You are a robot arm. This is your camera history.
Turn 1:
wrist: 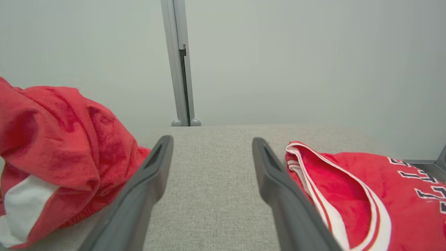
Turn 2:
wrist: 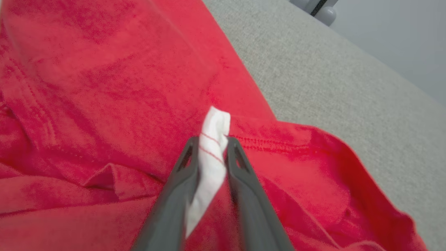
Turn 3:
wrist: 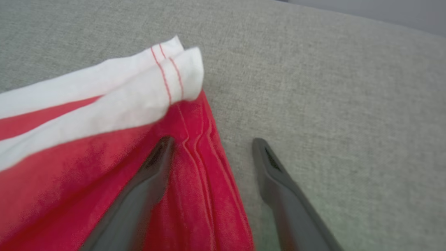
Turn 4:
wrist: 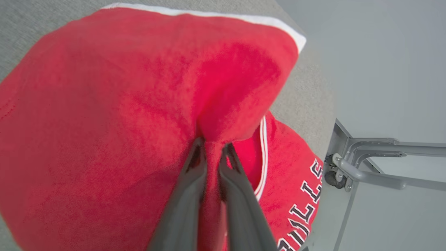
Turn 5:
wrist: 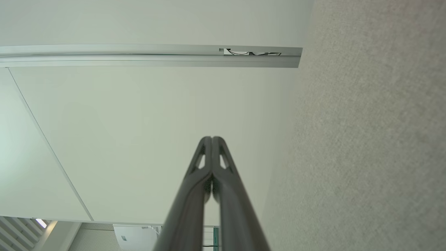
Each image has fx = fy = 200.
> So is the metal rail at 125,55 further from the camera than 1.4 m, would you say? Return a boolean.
false
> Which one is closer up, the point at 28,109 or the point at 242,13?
the point at 242,13
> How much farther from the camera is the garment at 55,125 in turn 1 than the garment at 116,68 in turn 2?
0.083 m
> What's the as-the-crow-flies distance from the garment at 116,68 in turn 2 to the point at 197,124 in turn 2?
about 0.045 m
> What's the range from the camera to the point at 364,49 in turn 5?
about 0.185 m
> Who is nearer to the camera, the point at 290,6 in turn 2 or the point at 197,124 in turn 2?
the point at 197,124 in turn 2
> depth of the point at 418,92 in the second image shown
about 0.237 m
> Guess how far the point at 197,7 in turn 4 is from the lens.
about 0.219 m
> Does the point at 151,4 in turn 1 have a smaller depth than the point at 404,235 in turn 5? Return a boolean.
false
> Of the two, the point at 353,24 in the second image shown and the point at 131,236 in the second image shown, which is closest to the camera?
the point at 131,236 in the second image shown
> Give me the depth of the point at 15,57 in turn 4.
about 0.132 m
